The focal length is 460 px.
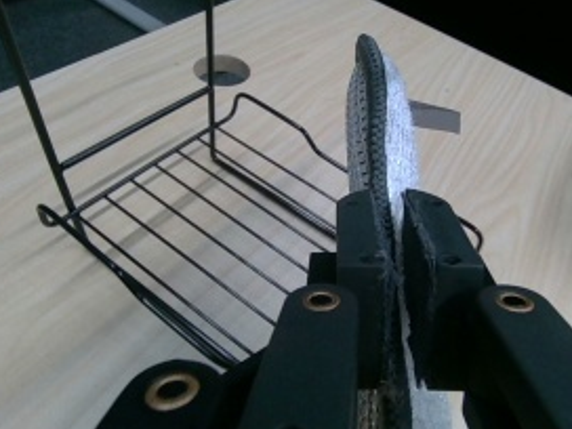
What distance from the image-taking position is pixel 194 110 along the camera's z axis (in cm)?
38.1

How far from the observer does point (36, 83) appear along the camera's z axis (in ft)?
1.25

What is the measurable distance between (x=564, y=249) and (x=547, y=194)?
2.31 inches

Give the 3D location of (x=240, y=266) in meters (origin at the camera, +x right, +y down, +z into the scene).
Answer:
(-0.027, 0.032, 0.290)

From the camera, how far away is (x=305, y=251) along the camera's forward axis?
301 mm

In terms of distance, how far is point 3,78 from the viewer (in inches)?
63.02

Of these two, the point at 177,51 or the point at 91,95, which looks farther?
the point at 177,51

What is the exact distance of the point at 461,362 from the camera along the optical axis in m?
0.08

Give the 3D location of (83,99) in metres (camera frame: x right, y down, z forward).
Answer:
(-0.156, -0.090, 0.376)

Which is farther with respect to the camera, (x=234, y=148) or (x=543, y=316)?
(x=234, y=148)

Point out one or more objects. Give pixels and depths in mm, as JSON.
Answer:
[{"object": "rack", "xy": [177, 223], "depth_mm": 307}]

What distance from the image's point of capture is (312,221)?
317mm

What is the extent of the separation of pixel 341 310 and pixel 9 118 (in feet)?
1.18

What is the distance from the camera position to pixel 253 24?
48.4 cm

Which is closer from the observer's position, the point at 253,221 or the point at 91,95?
the point at 253,221

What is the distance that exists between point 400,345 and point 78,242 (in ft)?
0.82

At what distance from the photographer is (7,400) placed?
232 mm

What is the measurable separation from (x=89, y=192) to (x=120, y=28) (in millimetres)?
1780
